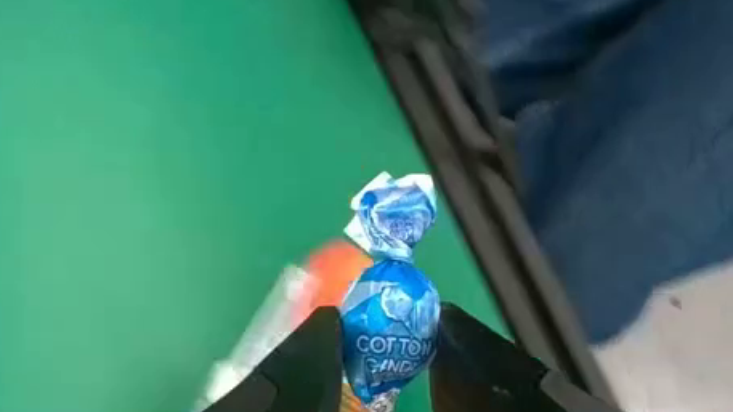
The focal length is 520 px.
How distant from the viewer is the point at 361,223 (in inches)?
4.31

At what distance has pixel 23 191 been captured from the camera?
151 mm

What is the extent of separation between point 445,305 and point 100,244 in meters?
0.107

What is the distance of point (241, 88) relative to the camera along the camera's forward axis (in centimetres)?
17.4

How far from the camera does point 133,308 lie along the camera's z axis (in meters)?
0.145

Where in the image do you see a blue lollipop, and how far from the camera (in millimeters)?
(388, 327), 91 millimeters

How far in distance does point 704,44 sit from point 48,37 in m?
0.381

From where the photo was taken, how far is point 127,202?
0.155 metres

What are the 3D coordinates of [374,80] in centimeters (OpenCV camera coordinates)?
(0.2, -4.3, 18.2)

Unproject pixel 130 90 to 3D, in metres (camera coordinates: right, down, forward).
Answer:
(-0.079, -0.038, 0.168)

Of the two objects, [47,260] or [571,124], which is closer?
[47,260]

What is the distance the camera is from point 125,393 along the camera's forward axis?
0.451ft

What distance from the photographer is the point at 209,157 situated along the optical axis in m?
0.164

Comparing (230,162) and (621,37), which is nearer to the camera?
(230,162)

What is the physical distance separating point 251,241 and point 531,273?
88mm

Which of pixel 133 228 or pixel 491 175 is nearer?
pixel 133 228

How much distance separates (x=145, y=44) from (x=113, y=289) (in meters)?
0.085

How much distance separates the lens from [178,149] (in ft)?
0.537
